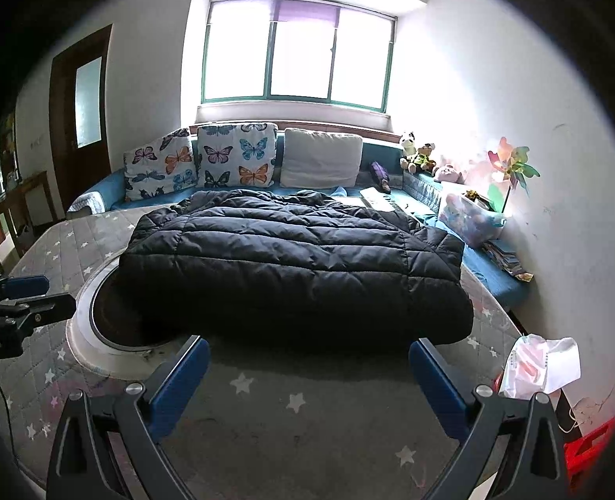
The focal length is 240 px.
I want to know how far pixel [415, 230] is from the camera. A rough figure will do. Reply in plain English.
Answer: Approximately 33 cm.
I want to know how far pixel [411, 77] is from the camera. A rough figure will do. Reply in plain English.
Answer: Approximately 211 cm.
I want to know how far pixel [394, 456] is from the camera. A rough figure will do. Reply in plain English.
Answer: Approximately 15 cm.
